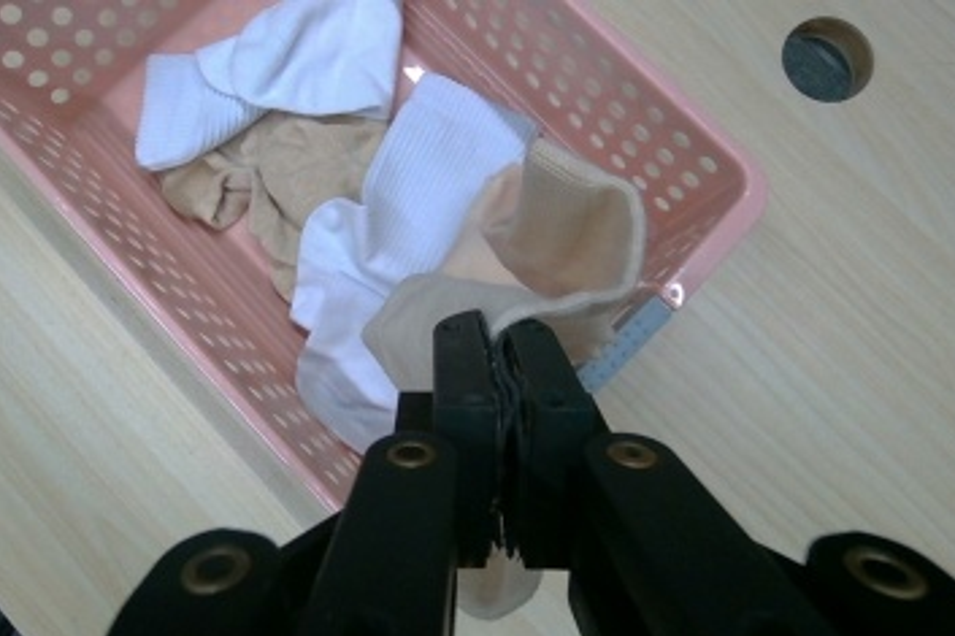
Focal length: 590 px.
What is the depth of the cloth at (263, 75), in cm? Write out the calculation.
Actual size ≈ 13.9 cm
Edges: (143, 103), (399, 44)
Size in pixels = √((399 - 143)² + (103 - 44)²) = 263 px
Depth = focal length · actual size / size in pixels = 590 · 13.9 / 263 = 31.2 cm
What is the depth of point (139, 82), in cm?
32.4
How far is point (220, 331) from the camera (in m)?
0.26
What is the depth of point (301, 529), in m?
0.30
